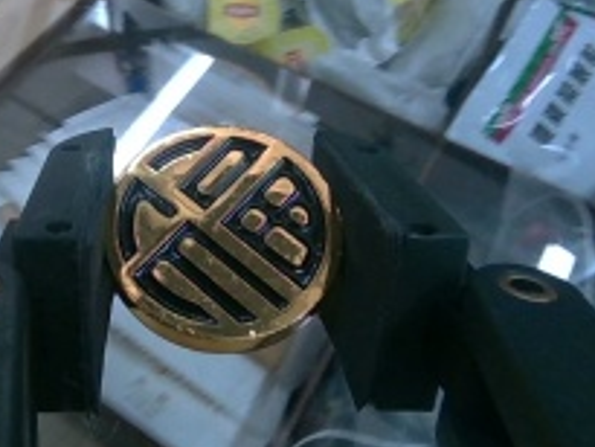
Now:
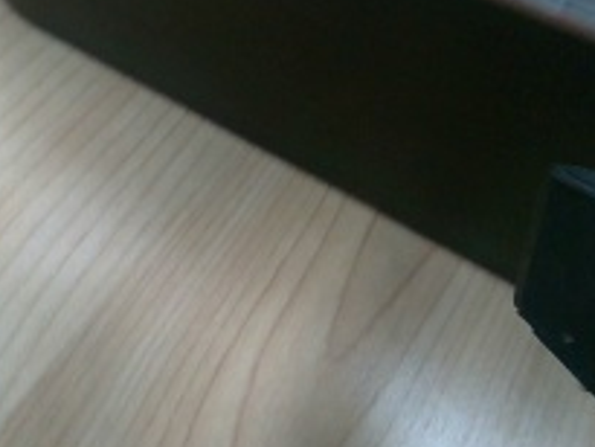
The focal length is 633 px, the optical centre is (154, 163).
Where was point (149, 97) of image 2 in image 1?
[93, 445]
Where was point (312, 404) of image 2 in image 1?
out of view
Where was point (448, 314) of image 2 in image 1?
out of view
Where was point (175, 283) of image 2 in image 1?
out of view
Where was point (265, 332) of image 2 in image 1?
out of view
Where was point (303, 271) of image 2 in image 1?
out of view
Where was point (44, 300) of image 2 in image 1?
out of view
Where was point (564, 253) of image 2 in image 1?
on the gripper
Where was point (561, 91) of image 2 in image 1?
out of view
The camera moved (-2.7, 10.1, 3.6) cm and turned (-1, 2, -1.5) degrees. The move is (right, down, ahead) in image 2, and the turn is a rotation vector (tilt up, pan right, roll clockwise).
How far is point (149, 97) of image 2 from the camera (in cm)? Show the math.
Match in image 1: (93, 445)
Lens distortion: small
Corrected for the turn = (93, 445) rotated by (1, -2, 1.5) degrees = (64, 431)
Parallax in y = 431 - 97 = 334 px
Pixels from centre = 431 - 163 = 268 px
Depth = (focal length × move down - pixels from centre × move ahead) / parallax = (633 × 10.1 - 268 × 3.6) / 334 = (6393.3 - 964.8) / 334 = 5428.5 / 334 = 16.3 cm
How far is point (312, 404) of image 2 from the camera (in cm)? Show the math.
Match in image 1: out of view, so can't triangulate
Depth ≈ 12.0 cm
